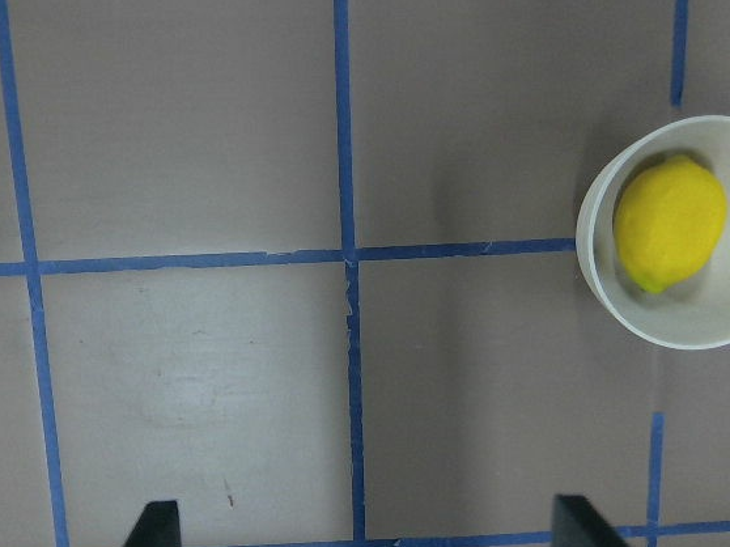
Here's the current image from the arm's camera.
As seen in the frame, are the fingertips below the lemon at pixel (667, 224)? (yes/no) yes
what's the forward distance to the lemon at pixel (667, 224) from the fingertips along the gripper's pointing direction approx. 25.0 centimeters
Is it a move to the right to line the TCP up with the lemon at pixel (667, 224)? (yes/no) yes
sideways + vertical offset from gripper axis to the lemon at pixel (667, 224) 21.8 centimeters right, 7.5 centimeters up
